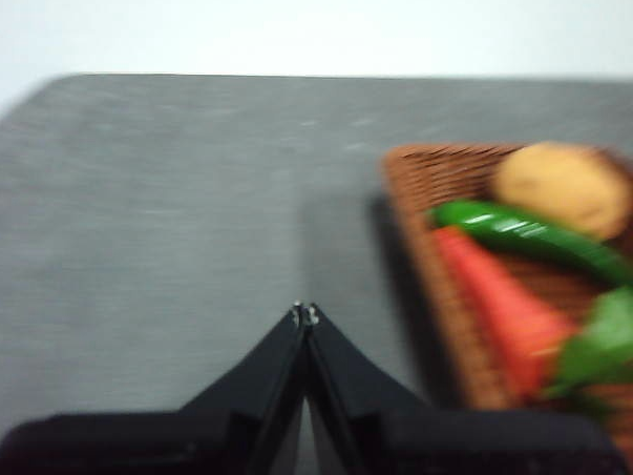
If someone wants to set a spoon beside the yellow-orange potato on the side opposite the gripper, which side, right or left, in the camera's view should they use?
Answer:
right
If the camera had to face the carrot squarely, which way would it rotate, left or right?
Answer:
right
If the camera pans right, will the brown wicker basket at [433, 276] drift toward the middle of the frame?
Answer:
yes
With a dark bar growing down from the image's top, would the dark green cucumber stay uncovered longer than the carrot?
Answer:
no
